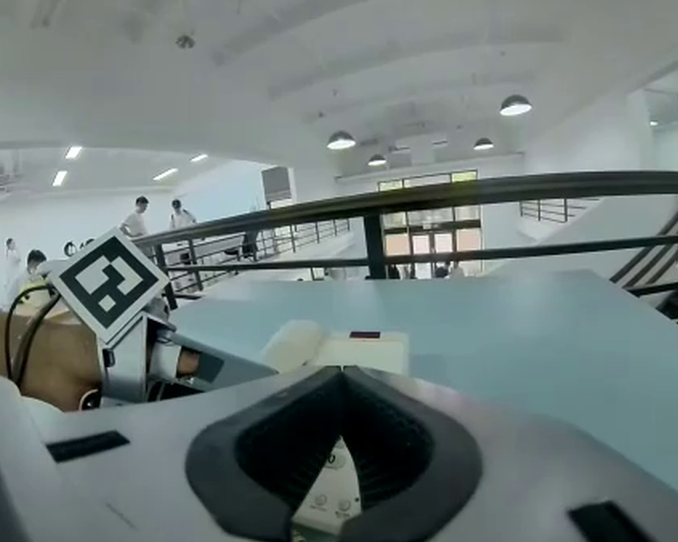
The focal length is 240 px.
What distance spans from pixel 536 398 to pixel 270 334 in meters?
0.48

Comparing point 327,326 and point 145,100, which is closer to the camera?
point 327,326

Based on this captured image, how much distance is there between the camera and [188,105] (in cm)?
296.3

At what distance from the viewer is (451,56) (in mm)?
3009

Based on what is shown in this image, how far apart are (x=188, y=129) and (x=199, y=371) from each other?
14.666ft

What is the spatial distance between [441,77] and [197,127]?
4.58 meters

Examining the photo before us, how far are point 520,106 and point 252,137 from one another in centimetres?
485.8

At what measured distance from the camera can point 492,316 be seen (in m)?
0.43

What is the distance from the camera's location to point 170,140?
3.03m

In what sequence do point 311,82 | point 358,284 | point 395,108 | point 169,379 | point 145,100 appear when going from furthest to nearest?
point 395,108
point 311,82
point 145,100
point 358,284
point 169,379

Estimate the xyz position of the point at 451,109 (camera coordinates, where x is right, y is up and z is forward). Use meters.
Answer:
(2.585, 3.664, 4.525)

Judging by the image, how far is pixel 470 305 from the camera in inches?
19.48

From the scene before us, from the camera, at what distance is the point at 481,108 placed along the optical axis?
4371mm

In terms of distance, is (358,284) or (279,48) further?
(279,48)

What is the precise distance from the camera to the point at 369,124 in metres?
5.30

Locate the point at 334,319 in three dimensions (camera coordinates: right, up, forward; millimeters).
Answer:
(-11, -110, 541)

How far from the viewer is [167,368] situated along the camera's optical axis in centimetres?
16.1

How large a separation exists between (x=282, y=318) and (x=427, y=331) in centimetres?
34.0

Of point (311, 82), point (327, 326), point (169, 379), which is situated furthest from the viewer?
point (311, 82)

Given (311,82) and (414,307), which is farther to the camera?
(311,82)

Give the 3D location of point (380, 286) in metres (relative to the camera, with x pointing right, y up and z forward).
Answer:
(0.122, -0.046, 0.704)

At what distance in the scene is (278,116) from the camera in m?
4.56

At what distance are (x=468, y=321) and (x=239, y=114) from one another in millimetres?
5023
